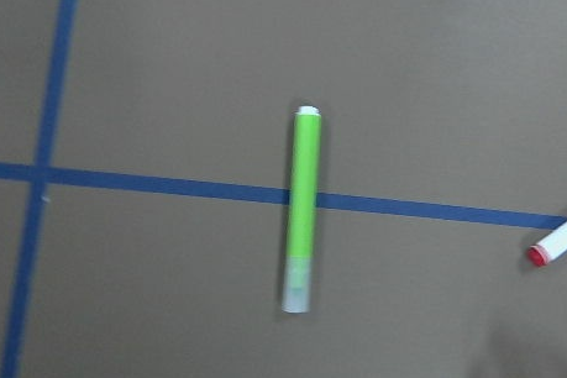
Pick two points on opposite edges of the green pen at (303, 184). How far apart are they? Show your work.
Actual size ≈ 13.4 cm
Opposite edges: (295, 311), (309, 106)
Size in the image = √((309 − 295)² + (311 − 106)²) = 205 px
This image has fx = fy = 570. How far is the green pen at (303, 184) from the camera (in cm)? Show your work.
Depth = focal length × actual size ÷ size in the image = 570 × 13.4 ÷ 205 = 37.3 cm
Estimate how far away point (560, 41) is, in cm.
42.4
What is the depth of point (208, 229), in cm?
36.7
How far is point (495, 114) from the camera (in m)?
0.411
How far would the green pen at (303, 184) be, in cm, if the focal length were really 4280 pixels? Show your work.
Depth = focal length × actual size ÷ size in the image = 4280 × 13.4 ÷ 205 = 279.8 cm
